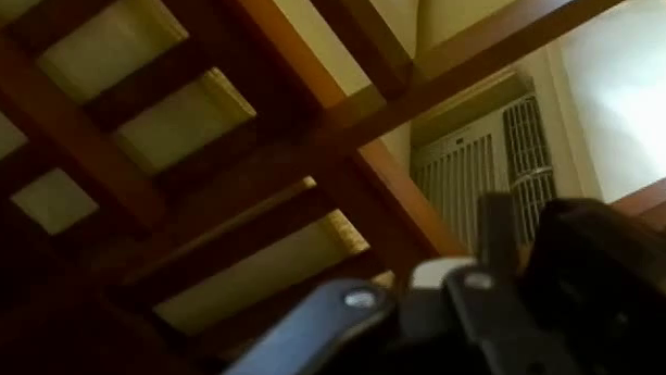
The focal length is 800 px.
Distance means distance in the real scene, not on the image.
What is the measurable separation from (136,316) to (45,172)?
197mm

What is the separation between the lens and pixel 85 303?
0.847m

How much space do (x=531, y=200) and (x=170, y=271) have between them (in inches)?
18.61

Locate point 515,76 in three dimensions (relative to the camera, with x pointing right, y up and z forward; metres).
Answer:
(0.315, 0.191, 1.342)

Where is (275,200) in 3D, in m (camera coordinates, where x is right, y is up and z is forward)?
(-0.059, -0.013, 0.864)

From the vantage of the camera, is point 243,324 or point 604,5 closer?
point 604,5

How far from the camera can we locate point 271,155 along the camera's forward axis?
76.2 cm

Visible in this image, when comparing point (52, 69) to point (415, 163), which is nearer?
point (52, 69)

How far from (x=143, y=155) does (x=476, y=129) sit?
2.024 ft

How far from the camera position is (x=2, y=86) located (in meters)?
0.723

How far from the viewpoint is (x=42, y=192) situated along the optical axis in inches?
35.46

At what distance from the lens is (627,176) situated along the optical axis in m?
0.969

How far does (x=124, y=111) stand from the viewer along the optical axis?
0.818 meters

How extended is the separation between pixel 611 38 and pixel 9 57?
34.88 inches

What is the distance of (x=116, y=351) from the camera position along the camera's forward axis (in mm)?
972

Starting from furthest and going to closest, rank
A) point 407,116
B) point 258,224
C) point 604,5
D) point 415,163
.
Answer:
point 415,163 → point 258,224 → point 407,116 → point 604,5

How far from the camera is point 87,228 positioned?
2.962 ft

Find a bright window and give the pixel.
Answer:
[658,83]
